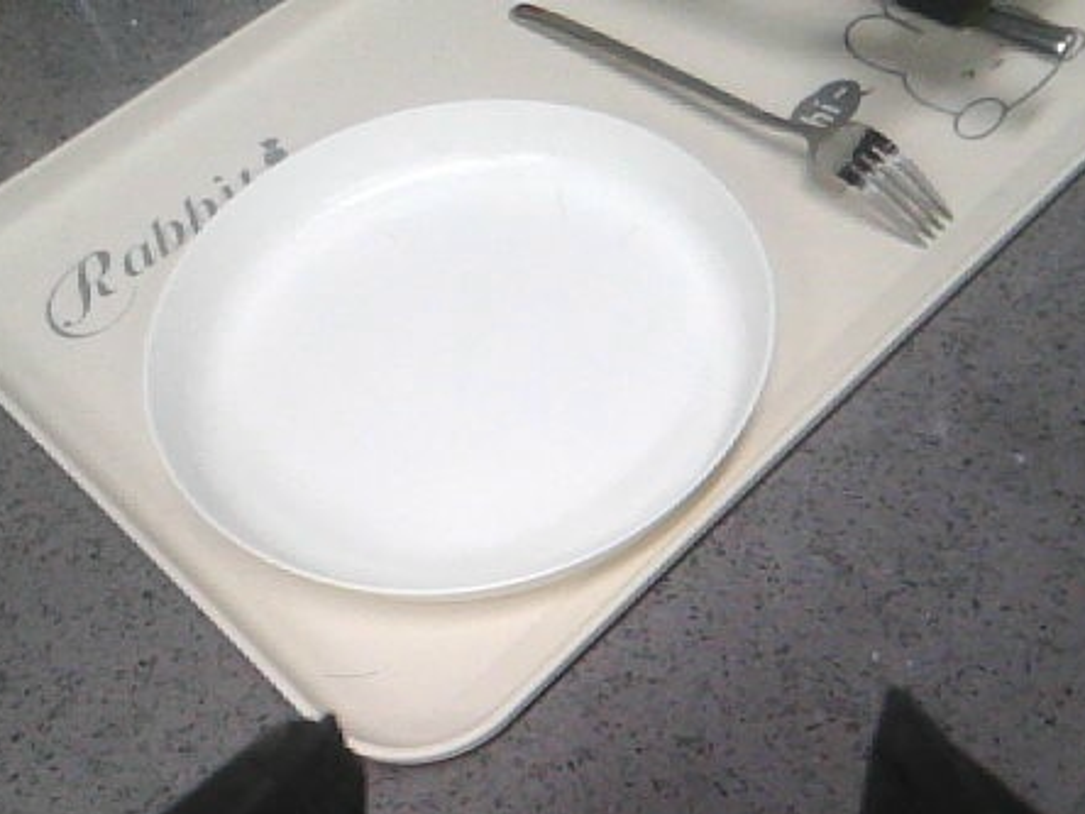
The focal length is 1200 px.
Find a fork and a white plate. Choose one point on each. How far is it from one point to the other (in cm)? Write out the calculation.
Fork: pixel (856, 157), depth ~ 37.3 cm
White plate: pixel (465, 343), depth ~ 36.6 cm
Gap across the image ~ 13.4 cm
Depth gap = 37.3 - 36.6 = 0.7 cm
Distance = sqrt(gap across the image**2 + depth gap**2) = sqrt(13.4**2 + 0.7**2) = 13.4 cm
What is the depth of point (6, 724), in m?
0.318
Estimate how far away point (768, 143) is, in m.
0.401
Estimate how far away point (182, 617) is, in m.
0.329
